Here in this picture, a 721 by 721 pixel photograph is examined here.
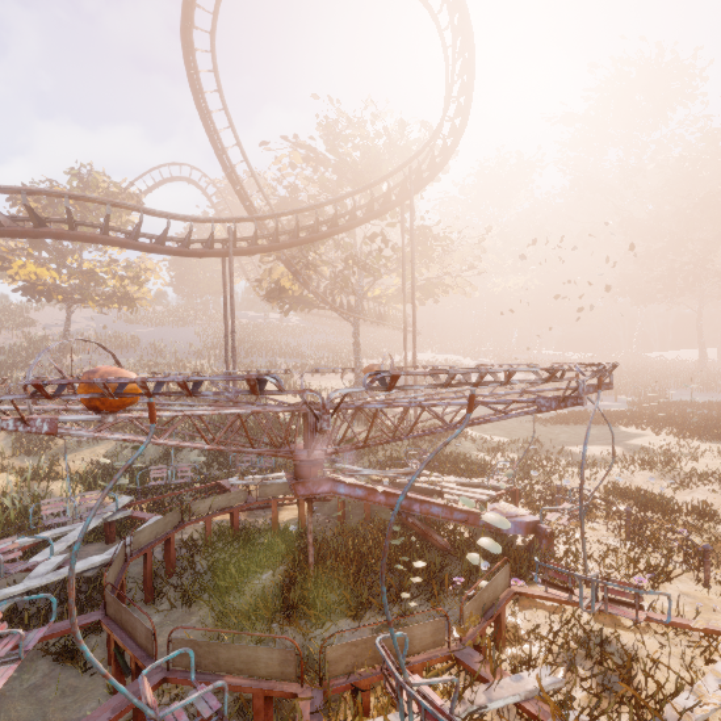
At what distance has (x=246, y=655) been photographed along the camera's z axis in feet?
14.7

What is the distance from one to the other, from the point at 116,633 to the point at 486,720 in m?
4.70

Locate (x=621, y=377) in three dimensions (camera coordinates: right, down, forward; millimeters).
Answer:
(26155, 1789, 41986)

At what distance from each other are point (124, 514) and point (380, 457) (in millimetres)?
9125

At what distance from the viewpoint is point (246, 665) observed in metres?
4.47

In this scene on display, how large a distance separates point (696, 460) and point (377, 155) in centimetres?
2329

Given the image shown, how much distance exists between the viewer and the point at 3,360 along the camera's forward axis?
35.0 metres

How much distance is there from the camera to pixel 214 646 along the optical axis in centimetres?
454

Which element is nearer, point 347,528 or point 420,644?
point 420,644

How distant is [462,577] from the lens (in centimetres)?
723

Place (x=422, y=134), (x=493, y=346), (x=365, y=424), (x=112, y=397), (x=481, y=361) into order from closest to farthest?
(x=112, y=397) → (x=365, y=424) → (x=422, y=134) → (x=481, y=361) → (x=493, y=346)

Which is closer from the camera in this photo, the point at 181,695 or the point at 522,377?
the point at 181,695

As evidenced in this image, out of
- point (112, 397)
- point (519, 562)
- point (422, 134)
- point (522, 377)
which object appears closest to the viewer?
point (112, 397)

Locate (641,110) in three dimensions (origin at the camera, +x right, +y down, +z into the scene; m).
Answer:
(35.71, -31.58, 54.59)

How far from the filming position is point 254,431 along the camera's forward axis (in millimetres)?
19551

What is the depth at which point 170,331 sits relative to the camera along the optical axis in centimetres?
5678

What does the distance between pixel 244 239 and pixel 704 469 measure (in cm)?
1889

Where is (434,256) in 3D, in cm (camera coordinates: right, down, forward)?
(507, -709, 2927)

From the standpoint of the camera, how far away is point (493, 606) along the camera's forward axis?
5.78 m

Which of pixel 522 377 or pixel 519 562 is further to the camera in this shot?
pixel 522 377

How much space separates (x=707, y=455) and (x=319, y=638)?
52.4 ft

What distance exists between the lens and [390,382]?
10.0ft

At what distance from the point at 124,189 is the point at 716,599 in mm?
37909
